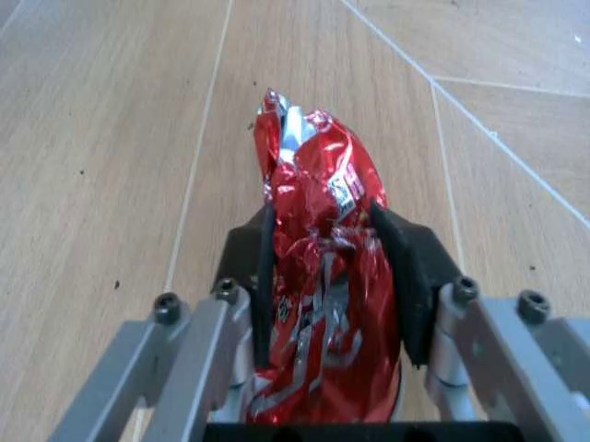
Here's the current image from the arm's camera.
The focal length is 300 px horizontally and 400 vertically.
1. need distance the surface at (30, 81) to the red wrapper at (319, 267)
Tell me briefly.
About 8.1 in.
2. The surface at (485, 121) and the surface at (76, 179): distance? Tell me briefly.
Approximately 9.8 in.
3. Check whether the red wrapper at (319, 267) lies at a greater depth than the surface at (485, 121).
No.
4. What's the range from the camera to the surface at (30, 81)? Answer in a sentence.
That's 7.4 in.
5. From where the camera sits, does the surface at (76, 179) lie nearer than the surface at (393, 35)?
Yes.
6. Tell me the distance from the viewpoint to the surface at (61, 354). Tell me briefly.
5.3 in, roughly.
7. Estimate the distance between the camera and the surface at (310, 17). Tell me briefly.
Looks like 8.6 in.
